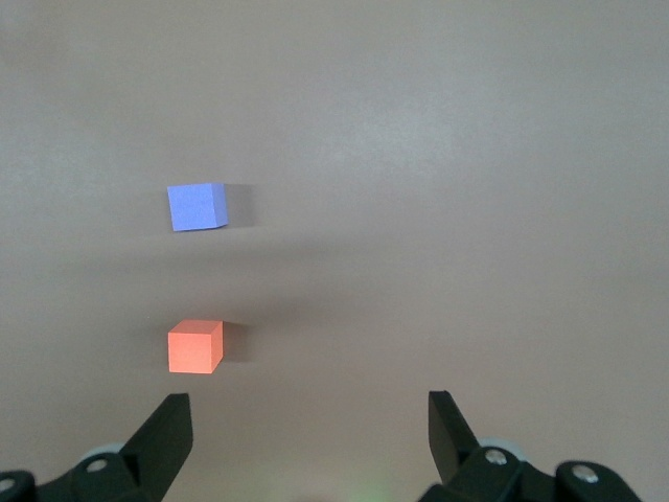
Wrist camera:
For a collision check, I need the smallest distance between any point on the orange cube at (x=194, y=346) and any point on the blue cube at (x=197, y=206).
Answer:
13.9 centimeters
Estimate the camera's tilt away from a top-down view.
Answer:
9°
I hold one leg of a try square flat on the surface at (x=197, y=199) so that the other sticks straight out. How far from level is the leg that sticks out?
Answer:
89°
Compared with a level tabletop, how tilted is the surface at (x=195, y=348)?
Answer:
3°
